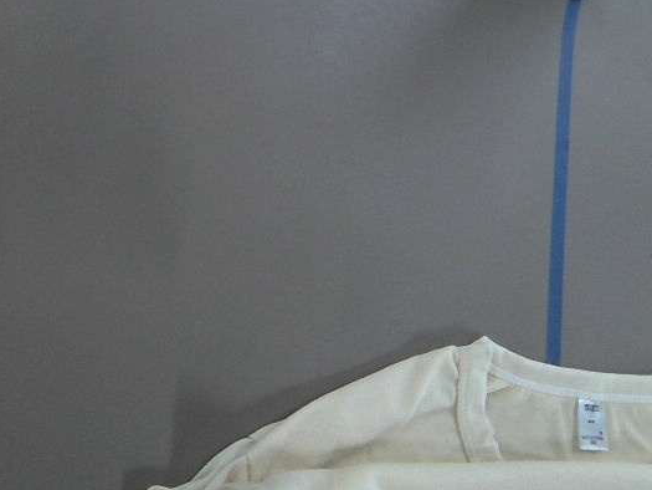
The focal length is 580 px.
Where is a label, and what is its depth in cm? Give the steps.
Position in the image: (593, 430)
Endpoints: (591, 400), (594, 451)
Size in the image = sqrt((594 - 591)^2 + (451 - 400)^2) = 51 px
Physical size: about 2.6 cm
Depth = focal length * physical size / size in the image = 580 * 2.6 / 51 = 29.6 cm
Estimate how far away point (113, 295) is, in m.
0.253
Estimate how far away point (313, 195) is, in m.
0.294
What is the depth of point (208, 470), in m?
0.249
